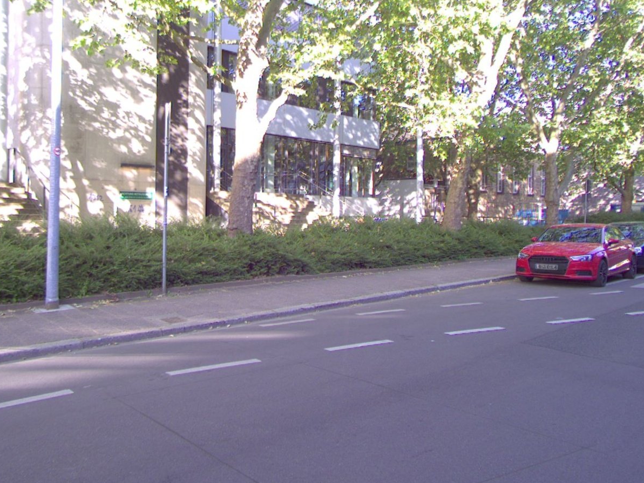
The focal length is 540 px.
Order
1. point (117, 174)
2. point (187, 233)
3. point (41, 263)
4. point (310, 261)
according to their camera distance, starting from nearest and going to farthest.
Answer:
point (41, 263)
point (187, 233)
point (310, 261)
point (117, 174)

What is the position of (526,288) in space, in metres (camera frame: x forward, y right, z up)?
(12.28, 4.26, -0.94)

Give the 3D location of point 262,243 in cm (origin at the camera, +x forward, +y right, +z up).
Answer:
(1122, -126, -4)

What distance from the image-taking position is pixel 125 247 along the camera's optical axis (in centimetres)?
926

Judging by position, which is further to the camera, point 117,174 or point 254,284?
point 117,174

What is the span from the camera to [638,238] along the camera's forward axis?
16872 mm

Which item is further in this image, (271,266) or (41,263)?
(271,266)

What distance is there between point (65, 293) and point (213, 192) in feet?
42.4

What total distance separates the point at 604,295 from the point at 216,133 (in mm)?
14411

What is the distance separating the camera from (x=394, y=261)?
47.5 feet

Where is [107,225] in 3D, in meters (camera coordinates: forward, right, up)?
(9.99, -4.19, 0.29)

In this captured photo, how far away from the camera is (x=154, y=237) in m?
10.4

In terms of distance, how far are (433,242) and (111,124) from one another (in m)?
10.6

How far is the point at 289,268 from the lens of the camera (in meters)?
11.7

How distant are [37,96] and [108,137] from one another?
2.44m

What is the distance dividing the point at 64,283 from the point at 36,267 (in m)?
0.52

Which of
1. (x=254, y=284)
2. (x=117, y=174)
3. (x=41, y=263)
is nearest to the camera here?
(x=41, y=263)

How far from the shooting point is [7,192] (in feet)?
46.8

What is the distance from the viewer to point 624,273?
15966mm

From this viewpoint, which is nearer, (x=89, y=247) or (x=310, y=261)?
(x=89, y=247)

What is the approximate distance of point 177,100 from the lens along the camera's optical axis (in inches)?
720

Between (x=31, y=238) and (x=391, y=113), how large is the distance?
33.1 metres

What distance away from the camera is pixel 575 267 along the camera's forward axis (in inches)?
513
